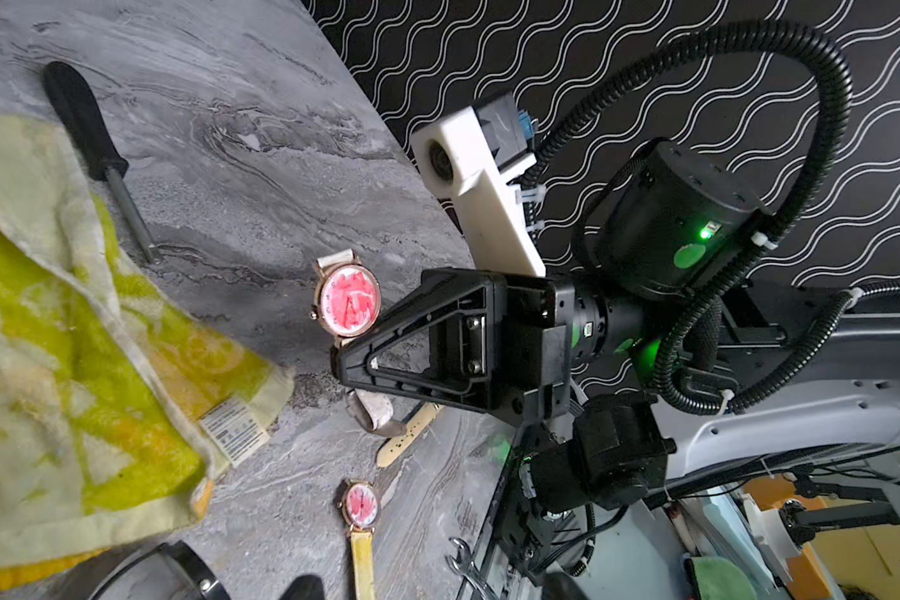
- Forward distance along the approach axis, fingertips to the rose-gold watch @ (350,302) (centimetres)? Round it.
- 11 cm
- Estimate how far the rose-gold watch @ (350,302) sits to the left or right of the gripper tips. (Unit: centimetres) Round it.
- 4 cm left
